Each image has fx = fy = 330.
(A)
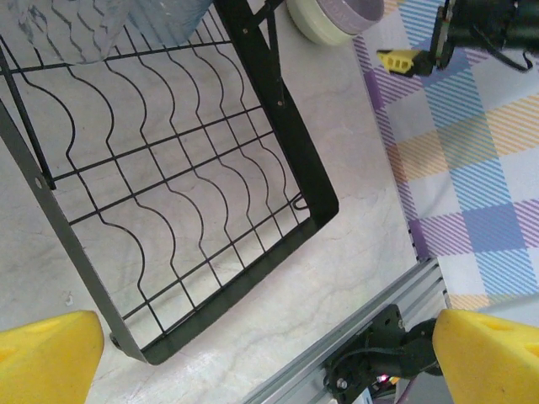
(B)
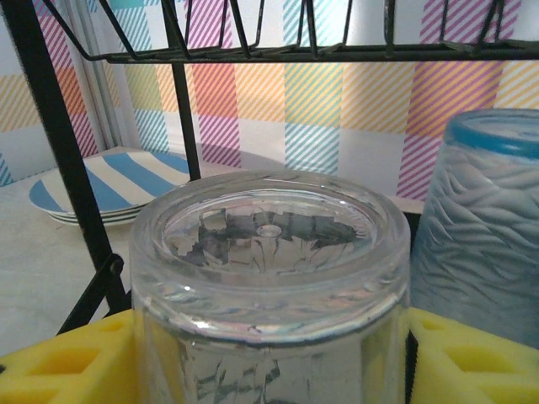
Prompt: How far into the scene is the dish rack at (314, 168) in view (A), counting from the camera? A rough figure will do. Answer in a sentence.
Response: I'd say 419 mm.

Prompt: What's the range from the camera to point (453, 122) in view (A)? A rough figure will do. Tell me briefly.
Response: Roughly 645 mm from the viewpoint.

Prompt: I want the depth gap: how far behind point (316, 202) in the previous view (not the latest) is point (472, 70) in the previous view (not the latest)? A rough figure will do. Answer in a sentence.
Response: It's 166 mm deeper.

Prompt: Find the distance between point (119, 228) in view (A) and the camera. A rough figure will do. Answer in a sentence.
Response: The depth is 310 mm.

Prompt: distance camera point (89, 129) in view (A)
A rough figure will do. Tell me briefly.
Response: 309 mm from the camera.

